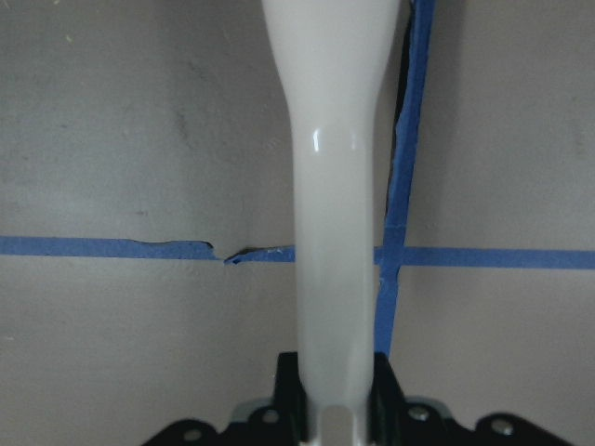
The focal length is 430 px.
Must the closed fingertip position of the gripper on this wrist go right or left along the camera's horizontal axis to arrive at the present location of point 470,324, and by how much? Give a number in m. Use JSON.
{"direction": "right", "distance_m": 0.075}

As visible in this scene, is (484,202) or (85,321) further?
(85,321)

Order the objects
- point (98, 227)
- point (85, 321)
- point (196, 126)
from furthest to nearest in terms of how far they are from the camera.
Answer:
point (85, 321) → point (98, 227) → point (196, 126)

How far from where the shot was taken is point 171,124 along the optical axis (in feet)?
0.59

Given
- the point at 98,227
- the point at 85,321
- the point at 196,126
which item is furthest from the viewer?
the point at 85,321

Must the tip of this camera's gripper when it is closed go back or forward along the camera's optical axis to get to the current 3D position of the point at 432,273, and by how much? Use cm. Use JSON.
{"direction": "forward", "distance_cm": 4.5}

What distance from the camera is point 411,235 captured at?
197 millimetres

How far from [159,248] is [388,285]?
11.1cm

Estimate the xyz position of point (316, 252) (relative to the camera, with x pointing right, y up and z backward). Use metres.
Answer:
(0.005, -0.008, -0.124)

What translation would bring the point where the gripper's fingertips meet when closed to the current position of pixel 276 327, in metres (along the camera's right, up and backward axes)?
(-0.024, 0.005, -0.061)

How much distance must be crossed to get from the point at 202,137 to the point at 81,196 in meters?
0.06

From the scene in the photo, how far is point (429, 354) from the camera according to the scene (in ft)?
0.74

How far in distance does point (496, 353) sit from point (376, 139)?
0.13 m

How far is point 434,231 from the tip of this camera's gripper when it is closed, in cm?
8.2

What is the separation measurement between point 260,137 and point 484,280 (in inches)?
4.92

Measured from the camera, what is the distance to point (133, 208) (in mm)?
196

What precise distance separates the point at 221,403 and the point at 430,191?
0.539ft

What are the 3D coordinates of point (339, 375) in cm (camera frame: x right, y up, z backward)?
(1.2, -4.5, -12.8)

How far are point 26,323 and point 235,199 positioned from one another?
135mm

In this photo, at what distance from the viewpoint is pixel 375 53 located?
0.378 ft

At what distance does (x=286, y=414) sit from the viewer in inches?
4.51

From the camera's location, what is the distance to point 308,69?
0.12m

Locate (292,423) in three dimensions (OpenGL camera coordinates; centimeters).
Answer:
(-0.2, -5.4, -11.8)

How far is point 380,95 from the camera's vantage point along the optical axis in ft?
0.56

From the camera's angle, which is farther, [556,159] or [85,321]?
[85,321]

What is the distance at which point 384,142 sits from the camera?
0.18 metres
